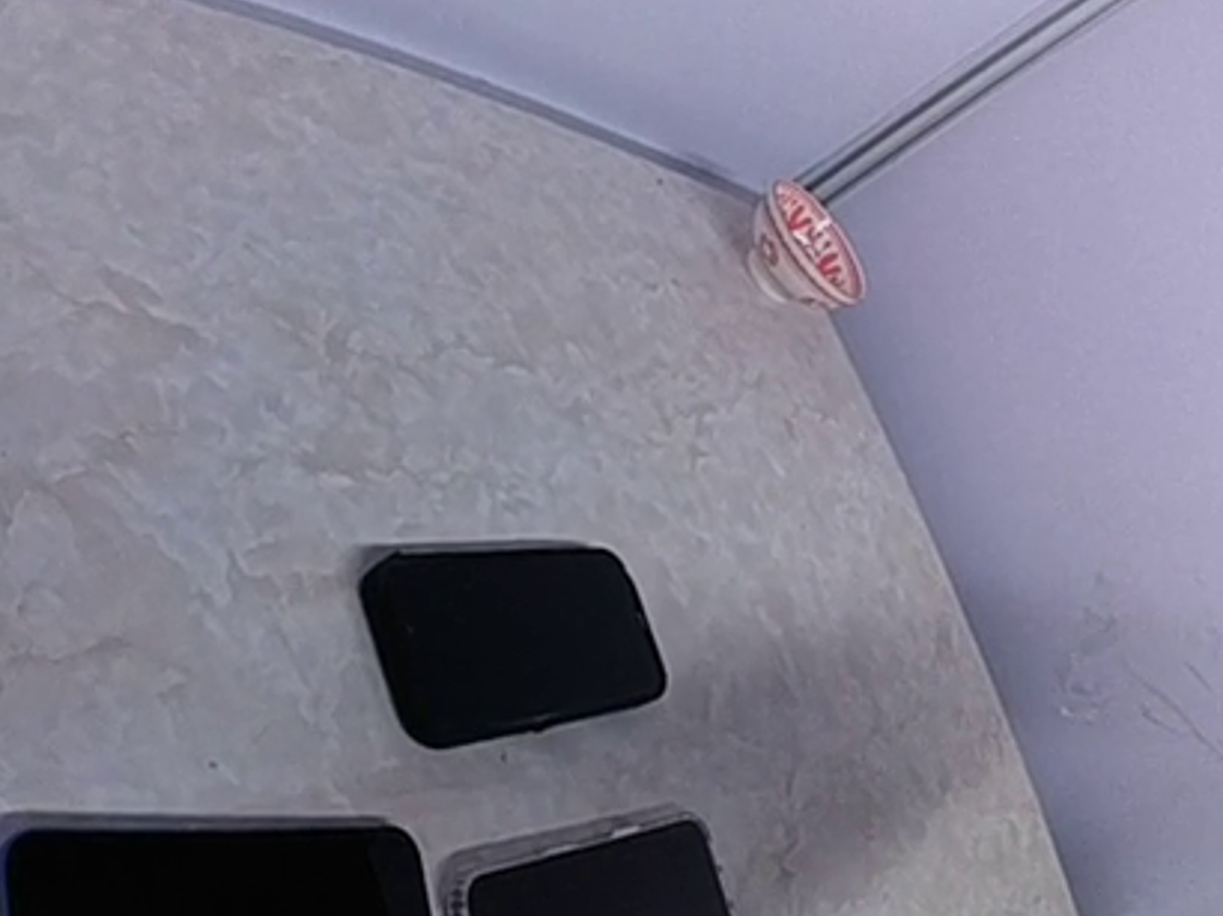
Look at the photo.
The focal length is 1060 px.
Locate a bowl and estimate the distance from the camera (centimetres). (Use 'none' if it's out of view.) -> (809, 240), 81.0 centimeters
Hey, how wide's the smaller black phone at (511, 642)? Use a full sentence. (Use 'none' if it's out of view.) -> The real width of the smaller black phone at (511, 642) is roughly 8.0 centimeters.
